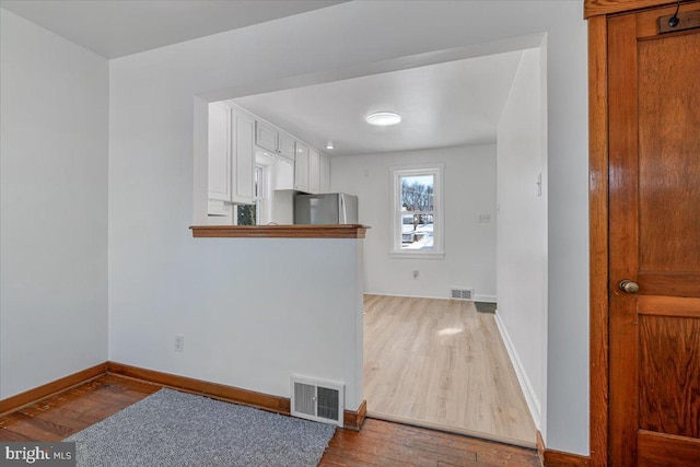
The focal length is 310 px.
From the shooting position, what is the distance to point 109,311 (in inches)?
96.6

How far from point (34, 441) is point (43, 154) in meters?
1.70

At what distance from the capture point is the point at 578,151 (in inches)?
56.7

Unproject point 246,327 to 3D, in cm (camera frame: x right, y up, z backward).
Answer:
(-67, -61, -204)

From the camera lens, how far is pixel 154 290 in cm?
231

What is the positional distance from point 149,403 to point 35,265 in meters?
1.15

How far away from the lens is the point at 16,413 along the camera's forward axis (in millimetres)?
1893

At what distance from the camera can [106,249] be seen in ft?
8.06

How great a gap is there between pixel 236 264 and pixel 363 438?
128 centimetres

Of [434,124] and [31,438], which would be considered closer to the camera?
[31,438]

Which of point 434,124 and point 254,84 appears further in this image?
point 434,124

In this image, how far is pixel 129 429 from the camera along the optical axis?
1.74 metres

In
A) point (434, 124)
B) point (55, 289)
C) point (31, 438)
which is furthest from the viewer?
point (434, 124)

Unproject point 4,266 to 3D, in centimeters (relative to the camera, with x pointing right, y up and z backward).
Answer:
(-207, -20, -189)

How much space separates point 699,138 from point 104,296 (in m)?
3.66

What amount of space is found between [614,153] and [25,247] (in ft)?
10.8

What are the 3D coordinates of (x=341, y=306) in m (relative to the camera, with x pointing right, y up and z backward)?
(-0.05, -0.42, -1.82)

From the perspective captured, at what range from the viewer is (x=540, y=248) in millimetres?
1745

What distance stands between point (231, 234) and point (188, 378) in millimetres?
1067

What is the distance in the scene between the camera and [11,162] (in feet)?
6.29

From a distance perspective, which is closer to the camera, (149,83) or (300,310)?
(300,310)

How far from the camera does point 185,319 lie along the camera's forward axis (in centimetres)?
221

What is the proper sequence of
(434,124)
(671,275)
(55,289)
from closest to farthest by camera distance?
(671,275)
(55,289)
(434,124)
